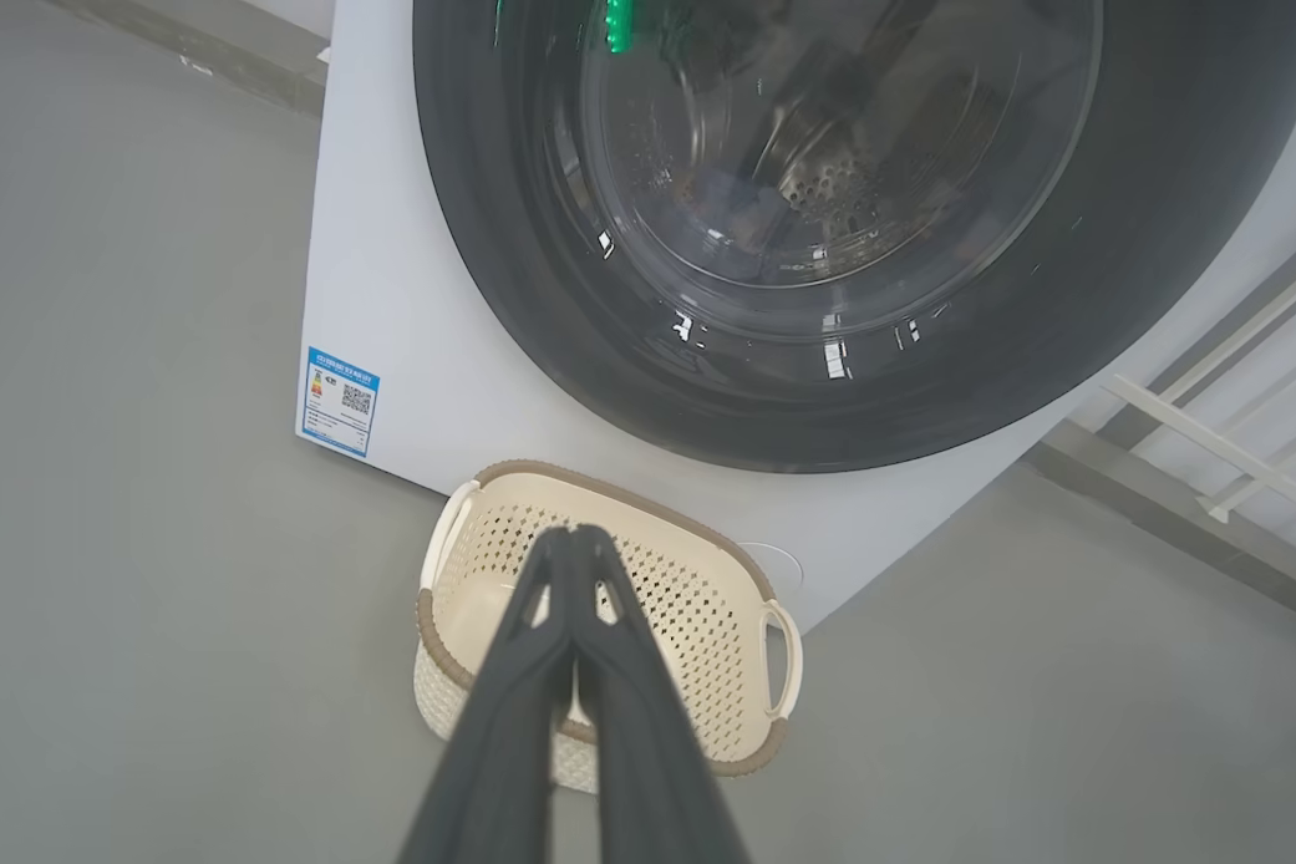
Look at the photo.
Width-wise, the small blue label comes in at 6cm.
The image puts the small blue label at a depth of 53cm.
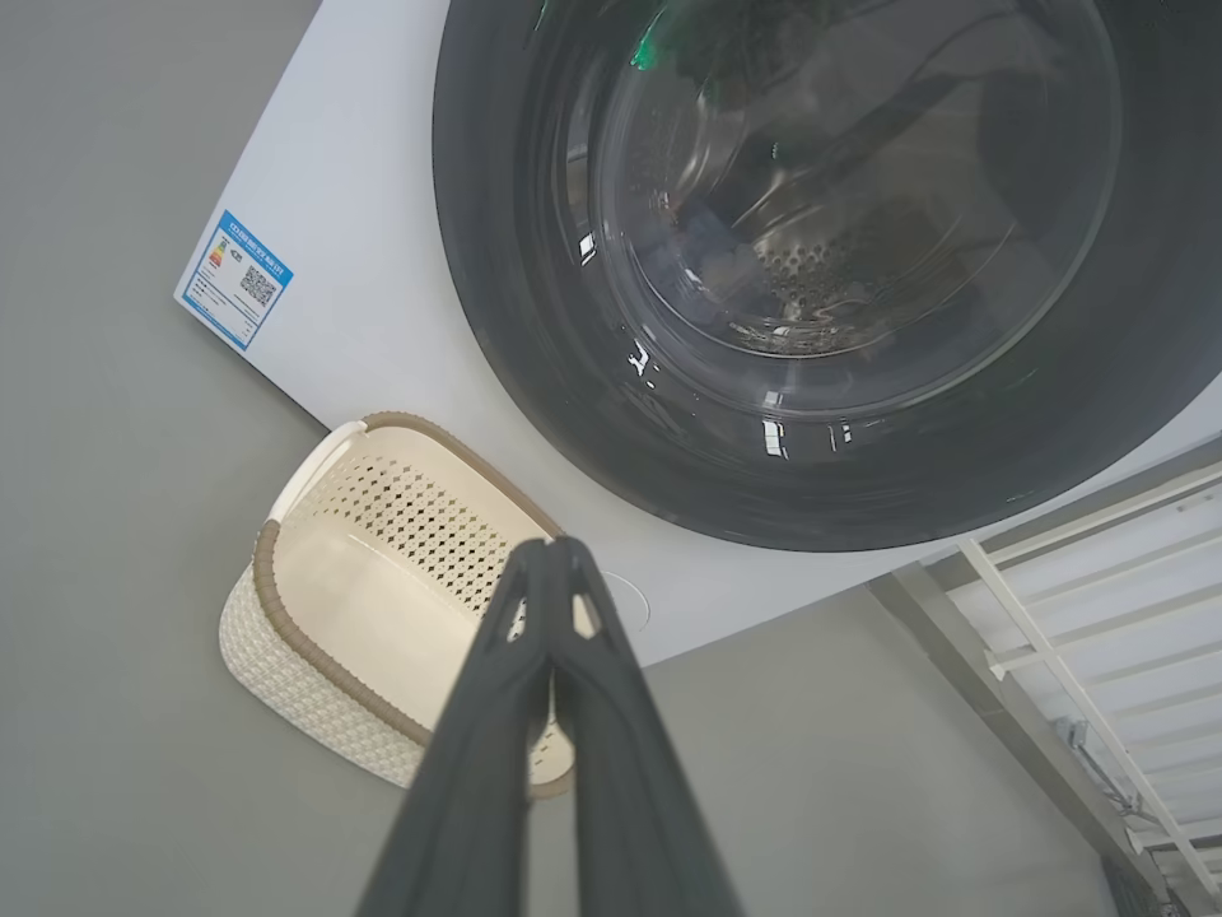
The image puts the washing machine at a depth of 40cm.
